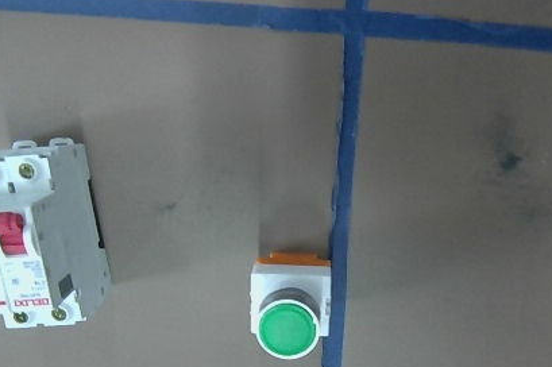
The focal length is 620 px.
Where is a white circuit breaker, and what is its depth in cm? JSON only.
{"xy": [22, 243], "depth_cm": 24.6}
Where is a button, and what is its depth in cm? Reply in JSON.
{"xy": [286, 317], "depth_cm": 25.9}
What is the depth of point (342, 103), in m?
0.291
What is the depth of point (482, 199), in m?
0.305
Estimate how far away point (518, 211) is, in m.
0.306
